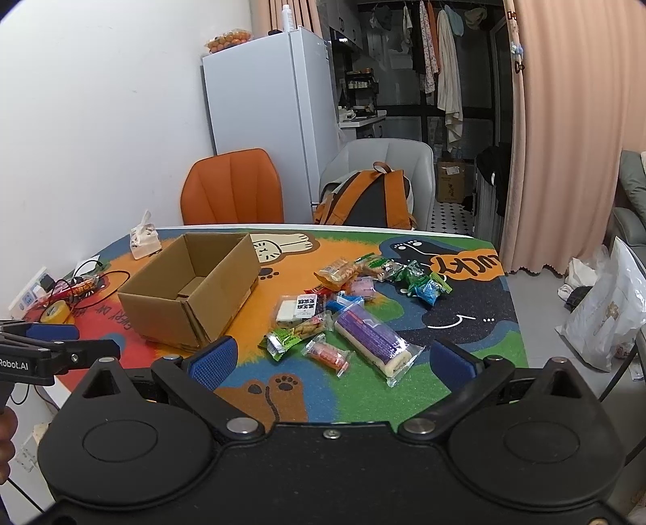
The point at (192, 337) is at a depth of 36.2 cm.
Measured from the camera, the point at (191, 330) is 35.6 cm away.
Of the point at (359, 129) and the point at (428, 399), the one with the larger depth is the point at (359, 129).
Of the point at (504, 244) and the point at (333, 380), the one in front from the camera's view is the point at (333, 380).
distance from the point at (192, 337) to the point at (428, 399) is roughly 30.2 cm
